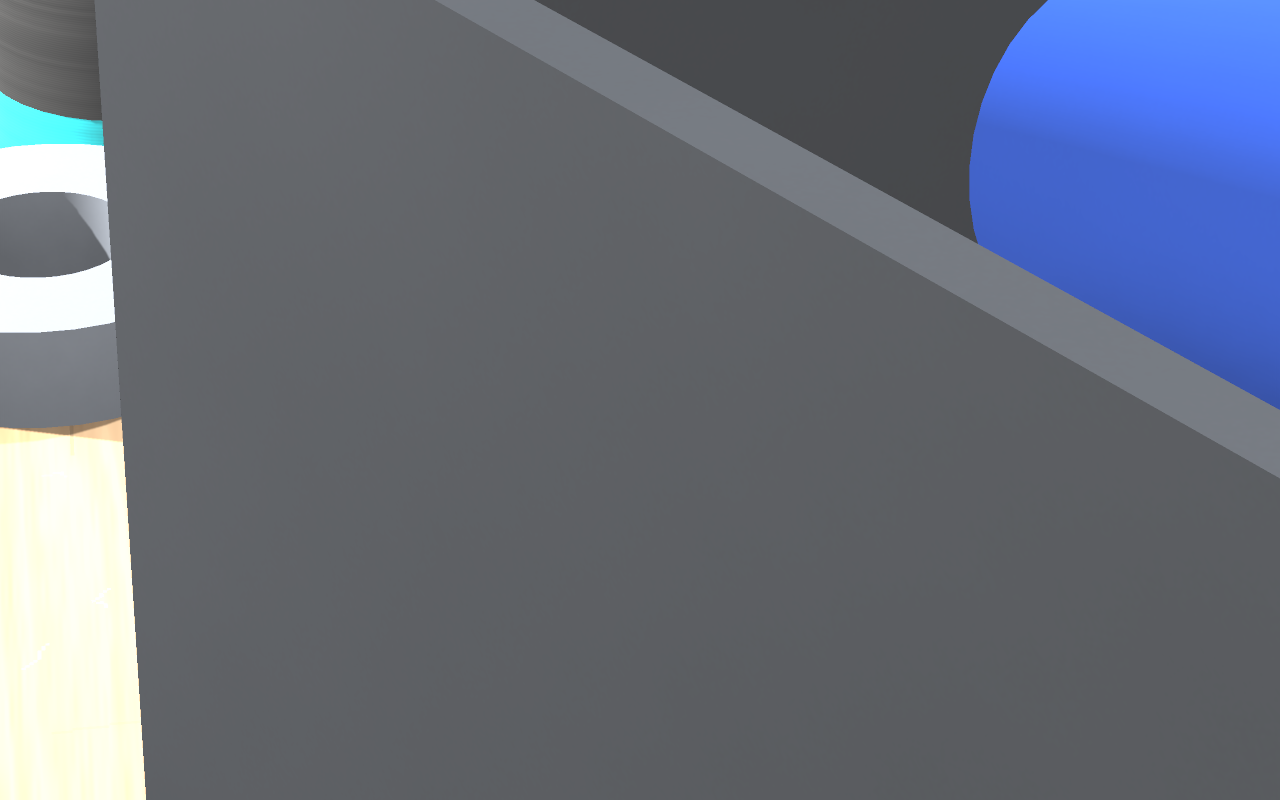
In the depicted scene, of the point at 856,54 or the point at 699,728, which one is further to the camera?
the point at 856,54

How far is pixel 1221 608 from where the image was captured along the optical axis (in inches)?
12.65

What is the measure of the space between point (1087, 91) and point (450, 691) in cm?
11.5

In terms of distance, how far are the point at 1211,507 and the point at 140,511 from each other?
0.200m

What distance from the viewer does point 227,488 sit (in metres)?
0.461

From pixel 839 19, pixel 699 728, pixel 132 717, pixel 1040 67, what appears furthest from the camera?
pixel 132 717

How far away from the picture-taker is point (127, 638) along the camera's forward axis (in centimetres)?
58.3

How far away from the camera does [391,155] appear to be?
40.5cm

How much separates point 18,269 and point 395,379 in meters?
0.272

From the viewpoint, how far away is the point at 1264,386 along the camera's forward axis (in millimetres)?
452

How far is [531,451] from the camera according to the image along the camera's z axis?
40.2cm

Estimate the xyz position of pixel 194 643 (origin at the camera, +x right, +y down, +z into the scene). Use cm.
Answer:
(-5.8, 3.2, 48.2)

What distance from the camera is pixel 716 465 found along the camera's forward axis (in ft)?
1.230

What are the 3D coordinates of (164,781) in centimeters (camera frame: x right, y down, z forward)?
(-6.5, 5.2, 50.3)

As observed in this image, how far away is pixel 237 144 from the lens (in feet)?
1.414

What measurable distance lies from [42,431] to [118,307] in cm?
17.2

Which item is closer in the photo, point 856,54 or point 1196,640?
point 1196,640

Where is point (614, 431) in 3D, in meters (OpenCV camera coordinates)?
(-0.003, 0.003, 0.388)

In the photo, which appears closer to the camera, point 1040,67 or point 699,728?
point 699,728

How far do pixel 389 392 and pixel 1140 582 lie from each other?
4.71 inches

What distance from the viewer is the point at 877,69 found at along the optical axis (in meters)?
0.532

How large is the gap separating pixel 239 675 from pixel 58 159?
22.8cm

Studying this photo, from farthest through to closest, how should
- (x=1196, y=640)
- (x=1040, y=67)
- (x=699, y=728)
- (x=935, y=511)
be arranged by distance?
(x=1040, y=67) > (x=699, y=728) > (x=935, y=511) > (x=1196, y=640)
